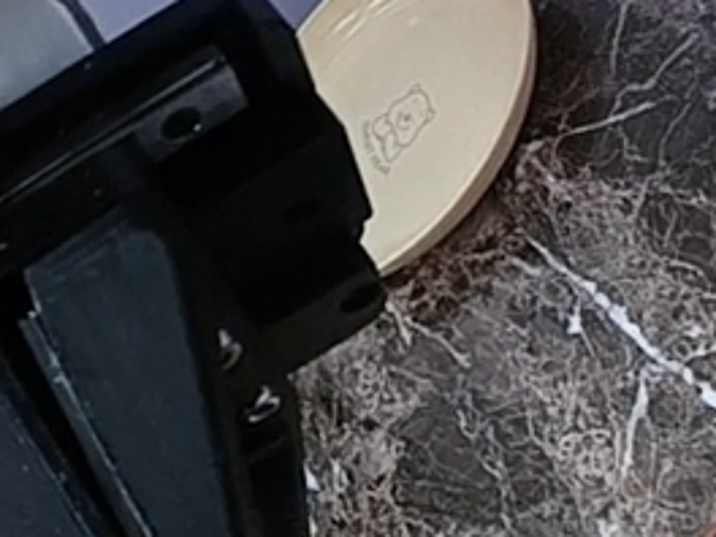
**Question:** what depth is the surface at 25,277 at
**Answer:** roughly 10.7 cm

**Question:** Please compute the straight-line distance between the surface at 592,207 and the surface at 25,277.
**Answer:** roughly 29.1 cm

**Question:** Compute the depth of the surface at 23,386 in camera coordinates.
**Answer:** roughly 10.6 cm

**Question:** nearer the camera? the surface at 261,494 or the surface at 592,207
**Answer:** the surface at 261,494

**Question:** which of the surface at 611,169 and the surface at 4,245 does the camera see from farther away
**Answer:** the surface at 611,169

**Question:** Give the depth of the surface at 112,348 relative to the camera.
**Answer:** roughly 10.4 cm

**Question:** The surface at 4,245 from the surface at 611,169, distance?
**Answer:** roughly 29.6 cm

